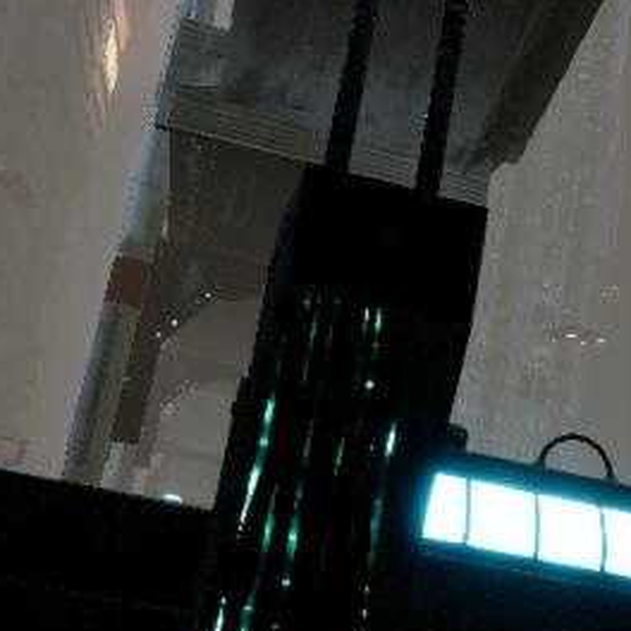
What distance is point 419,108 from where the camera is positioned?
12388mm

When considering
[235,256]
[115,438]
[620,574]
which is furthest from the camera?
[235,256]

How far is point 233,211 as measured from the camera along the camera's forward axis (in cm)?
1617

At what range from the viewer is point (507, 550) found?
2.95 m

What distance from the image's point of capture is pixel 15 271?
64010 mm

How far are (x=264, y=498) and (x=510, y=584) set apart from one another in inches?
47.3

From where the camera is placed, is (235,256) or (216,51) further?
(235,256)

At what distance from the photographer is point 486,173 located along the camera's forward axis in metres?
13.2

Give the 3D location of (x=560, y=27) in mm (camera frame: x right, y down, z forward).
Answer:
(3573, -4175, 11603)

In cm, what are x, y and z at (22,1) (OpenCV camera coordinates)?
(-2323, -2463, 6147)

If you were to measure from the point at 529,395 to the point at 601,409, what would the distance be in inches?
750

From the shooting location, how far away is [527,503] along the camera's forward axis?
9.99 ft

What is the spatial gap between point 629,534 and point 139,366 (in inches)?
617

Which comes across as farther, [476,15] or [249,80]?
[249,80]

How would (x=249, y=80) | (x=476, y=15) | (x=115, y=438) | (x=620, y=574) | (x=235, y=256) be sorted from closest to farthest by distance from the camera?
(x=620, y=574) < (x=476, y=15) < (x=249, y=80) < (x=115, y=438) < (x=235, y=256)

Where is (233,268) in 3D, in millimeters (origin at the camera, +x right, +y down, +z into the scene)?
(-2022, -1072, 18615)

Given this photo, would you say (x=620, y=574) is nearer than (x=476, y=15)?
Yes

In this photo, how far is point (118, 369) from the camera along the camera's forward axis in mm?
16741

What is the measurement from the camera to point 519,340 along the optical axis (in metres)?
65.3

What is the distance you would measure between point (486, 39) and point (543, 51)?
953mm

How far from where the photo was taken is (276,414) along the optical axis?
2.45 meters

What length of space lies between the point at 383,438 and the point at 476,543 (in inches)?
28.7

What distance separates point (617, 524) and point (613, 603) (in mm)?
312
